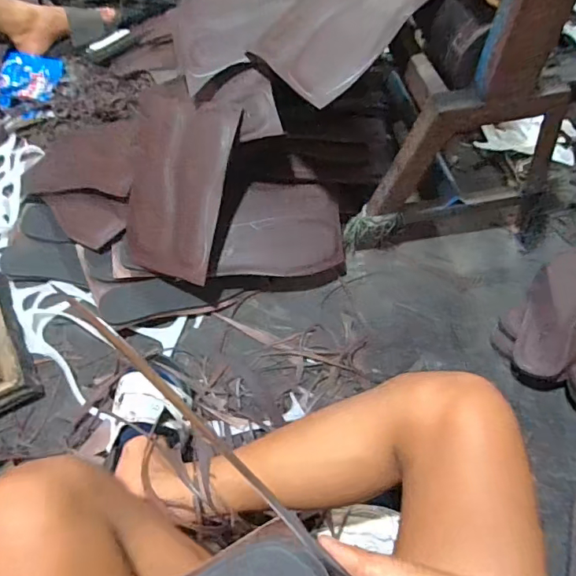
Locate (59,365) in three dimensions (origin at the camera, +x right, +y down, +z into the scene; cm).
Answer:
(-33.9, 11.5, 68.5)

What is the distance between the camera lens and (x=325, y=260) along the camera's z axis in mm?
751

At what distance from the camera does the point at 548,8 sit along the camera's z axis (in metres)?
0.501

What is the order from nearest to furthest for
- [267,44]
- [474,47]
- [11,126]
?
[474,47]
[267,44]
[11,126]

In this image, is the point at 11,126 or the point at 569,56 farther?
the point at 569,56

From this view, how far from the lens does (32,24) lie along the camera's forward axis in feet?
3.301

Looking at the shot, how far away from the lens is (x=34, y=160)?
890 mm

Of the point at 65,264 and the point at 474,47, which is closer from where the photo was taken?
the point at 474,47

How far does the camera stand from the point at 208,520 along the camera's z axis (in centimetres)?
50.1

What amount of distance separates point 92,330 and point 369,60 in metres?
0.556

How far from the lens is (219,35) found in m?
0.667

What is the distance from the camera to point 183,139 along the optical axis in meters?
0.697

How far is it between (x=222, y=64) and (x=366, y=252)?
14.92 inches

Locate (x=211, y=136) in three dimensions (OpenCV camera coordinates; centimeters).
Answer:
(-11.1, -21.9, 67.4)

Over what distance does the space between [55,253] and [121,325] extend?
0.183 meters

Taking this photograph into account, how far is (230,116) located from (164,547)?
0.545m

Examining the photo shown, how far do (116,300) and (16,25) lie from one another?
71.0cm

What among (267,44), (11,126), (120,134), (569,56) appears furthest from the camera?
(569,56)

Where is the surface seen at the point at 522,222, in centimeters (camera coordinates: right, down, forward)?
(40.9, -11.5, 82.5)

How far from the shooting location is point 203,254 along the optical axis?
26.66 inches

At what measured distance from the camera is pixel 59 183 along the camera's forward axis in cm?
83.0

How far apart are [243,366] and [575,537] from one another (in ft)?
1.591

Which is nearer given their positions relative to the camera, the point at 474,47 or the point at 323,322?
the point at 474,47
